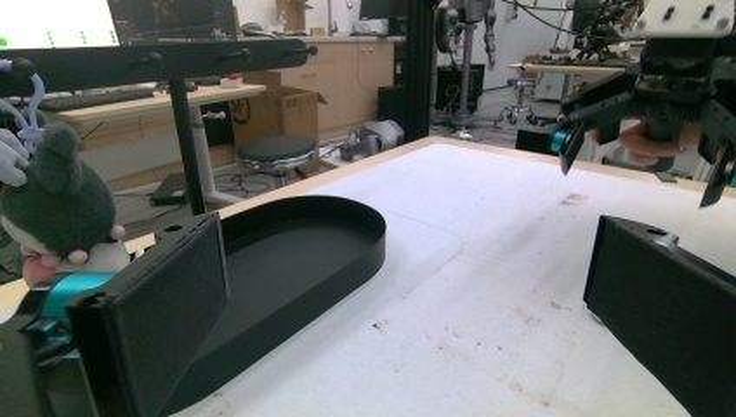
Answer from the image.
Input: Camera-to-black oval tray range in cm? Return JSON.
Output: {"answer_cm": 36.3}
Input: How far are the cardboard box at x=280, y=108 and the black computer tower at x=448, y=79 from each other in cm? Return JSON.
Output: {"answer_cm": 217.8}
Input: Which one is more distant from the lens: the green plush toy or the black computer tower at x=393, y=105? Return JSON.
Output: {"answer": "black computer tower"}
